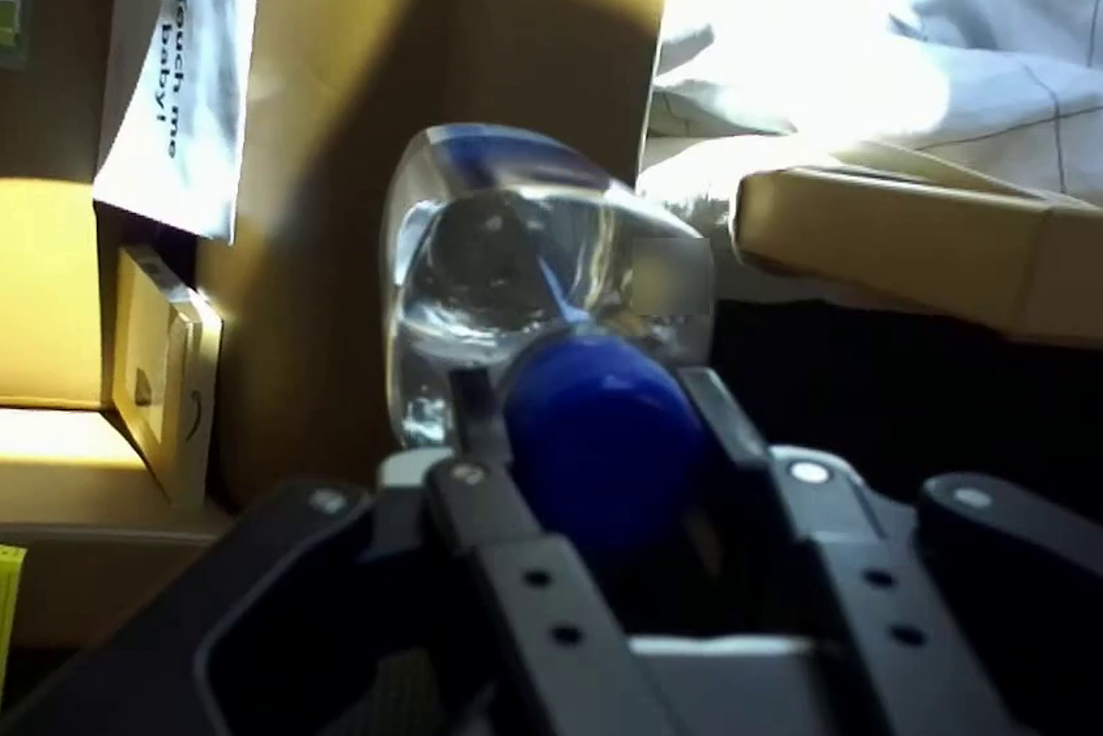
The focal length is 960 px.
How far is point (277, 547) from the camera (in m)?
0.110
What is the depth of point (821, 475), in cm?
12.8
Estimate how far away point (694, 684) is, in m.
0.092
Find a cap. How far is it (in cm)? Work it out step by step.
Position in the image: (607, 438)
Edges: (515, 376), (686, 512)
Span in the image = √((686 - 515)² + (512 - 376)²) = 218 px
Real span ≈ 3.4 cm
Distance = focal length · real span / span in the image = 960 · 3.4 / 218 = 15.0 cm
